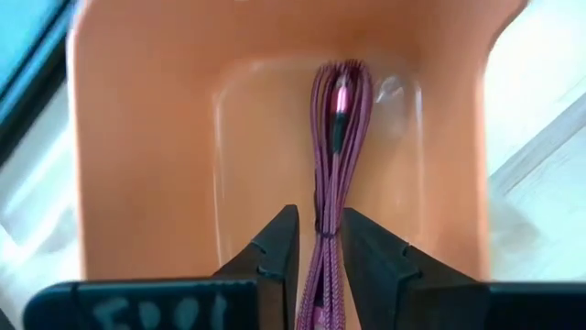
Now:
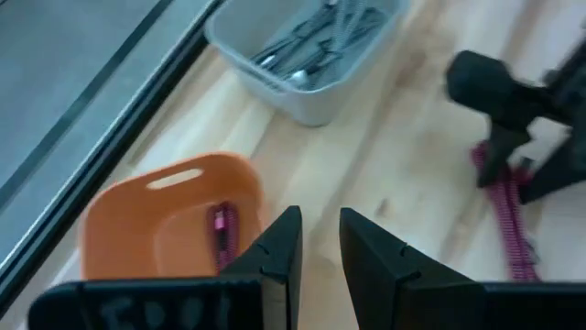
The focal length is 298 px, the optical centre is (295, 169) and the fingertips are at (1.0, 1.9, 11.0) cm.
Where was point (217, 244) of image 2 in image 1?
[330, 138]
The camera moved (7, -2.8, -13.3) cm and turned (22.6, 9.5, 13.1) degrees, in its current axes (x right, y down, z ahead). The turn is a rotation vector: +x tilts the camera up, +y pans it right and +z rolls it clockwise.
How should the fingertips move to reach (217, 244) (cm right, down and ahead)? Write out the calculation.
In image 1: (330, 138)
Lens distortion: small
Corrected for the turn = (330, 138) rotated by (-22.6, -9.5, -13.1) degrees = (286, 256)
Shift in x = 286 - 217 = 69 px
Pixels from centre = 286 - 295 = -9 px
Depth = (focal length × move right - pixels from centre × move ahead) / shift = (298 × 7 - (-9) × (-13.3)) / 69 = (2086 - 119.7) / 69 = 1966.3 / 69 = 28.5 cm
Right of the camera = (x - centre x) × depth / focal length = (217 - 295) × 28.5 / 298 = -7.5 cm
Down from the camera = (y - centre y) × depth / focal length = (244 - 169) × 28.5 / 298 = 7.2 cm
From the fingertips = (right, down, depth) - fingertips = (-7.5, 7.2, 28.5) - (1.0, 1.9, 11.0) = (-8.5, 5.3, 17.5) cm
Would the fingertips close on that exact spot? no
